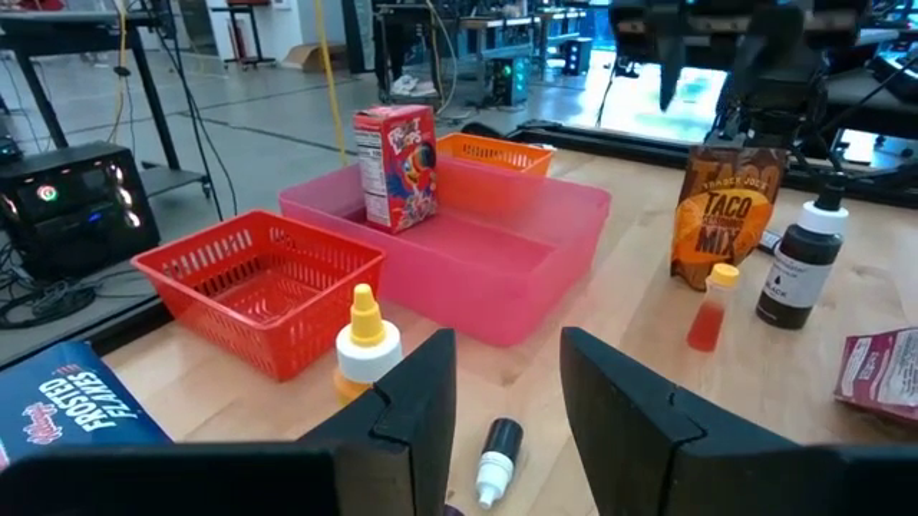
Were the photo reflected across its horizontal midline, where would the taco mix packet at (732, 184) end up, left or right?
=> right
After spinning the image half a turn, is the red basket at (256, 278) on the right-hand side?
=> yes
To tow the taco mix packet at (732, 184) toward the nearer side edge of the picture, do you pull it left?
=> no
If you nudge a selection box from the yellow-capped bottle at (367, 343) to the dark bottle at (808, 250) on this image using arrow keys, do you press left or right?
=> right
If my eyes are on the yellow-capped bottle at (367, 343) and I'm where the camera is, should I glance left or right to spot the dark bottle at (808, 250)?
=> right
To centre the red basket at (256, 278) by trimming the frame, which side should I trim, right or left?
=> right
